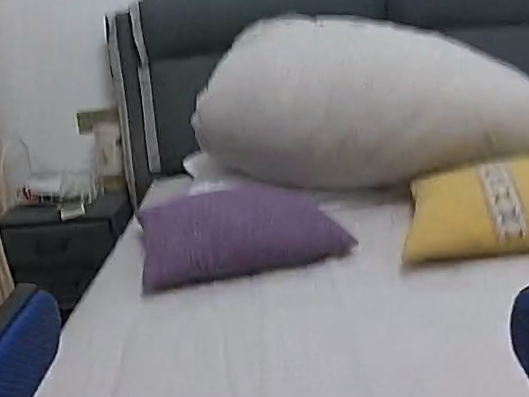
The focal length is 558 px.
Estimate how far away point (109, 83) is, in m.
2.25
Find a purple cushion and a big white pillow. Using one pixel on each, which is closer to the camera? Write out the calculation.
Purple cushion: at (238, 235), depth ~ 113.3 cm
Big white pillow: at (373, 105), depth ~ 146.1 cm
Comparison: 113.3 < 146.1
Answer: purple cushion
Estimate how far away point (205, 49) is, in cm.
212.6
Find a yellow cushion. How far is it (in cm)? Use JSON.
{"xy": [508, 213], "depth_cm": 103.0}
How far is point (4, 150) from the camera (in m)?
2.23
